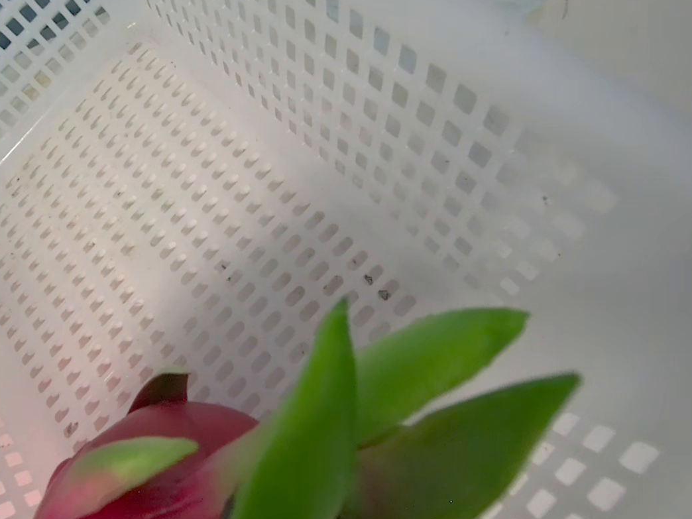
straight-line distance the surface at (454, 70) to the surface at (153, 42) (inches): 8.2
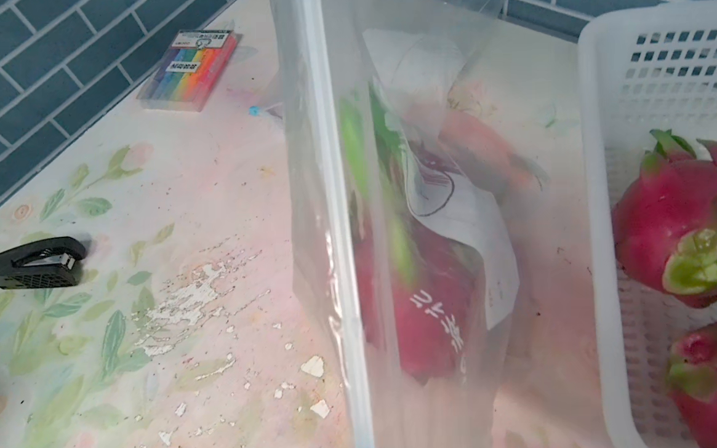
straight-line distance the surface at (0, 141) to the surface at (5, 55) (inches): 4.2
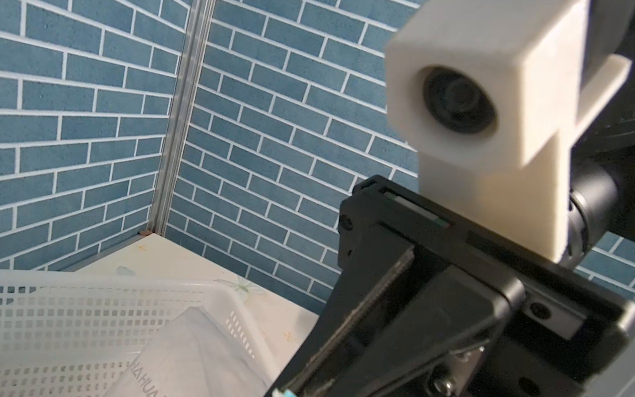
straight-line distance the surface at (8, 263) to the surface at (153, 167) (inches): 13.1
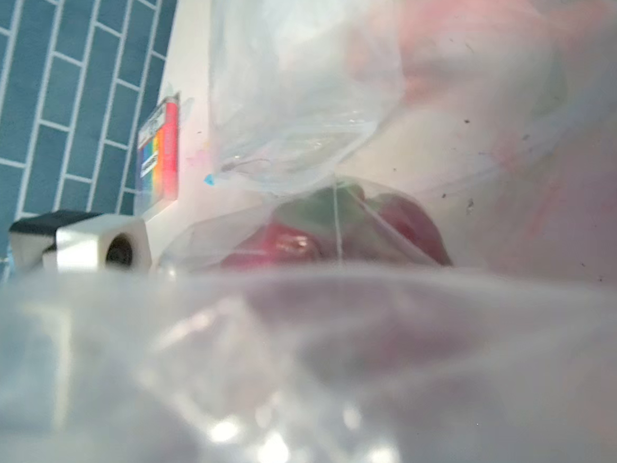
straight-line distance the surface at (470, 175) to the surface at (182, 174) (inches): 13.9
